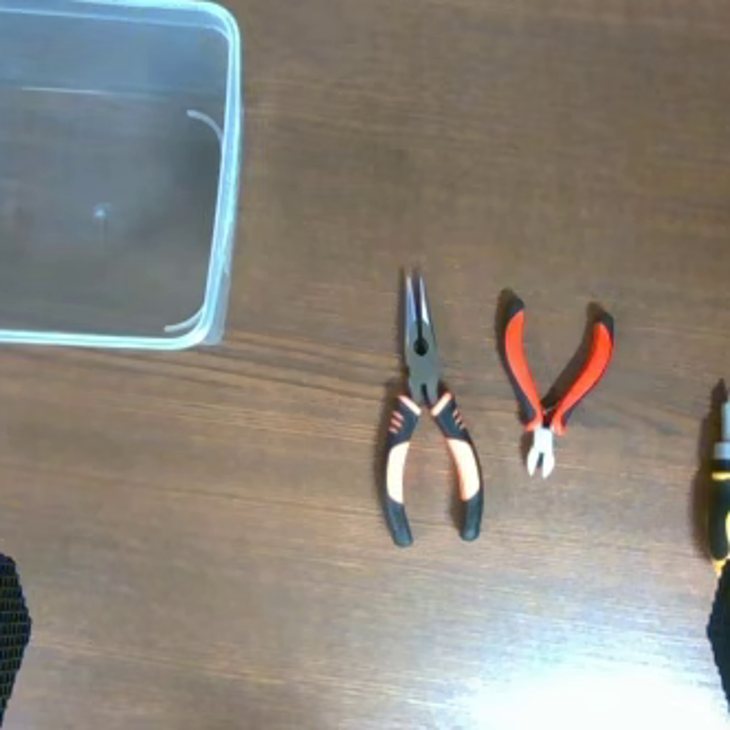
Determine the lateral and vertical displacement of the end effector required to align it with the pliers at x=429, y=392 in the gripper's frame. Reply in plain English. Aligning the claw with the pliers at x=429, y=392 in the end effector's frame takes 3.7 cm to the right and 14.8 cm down.
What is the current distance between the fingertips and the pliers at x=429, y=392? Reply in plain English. The Euclidean distance from the gripper fingertips to the pliers at x=429, y=392 is 35.3 cm.
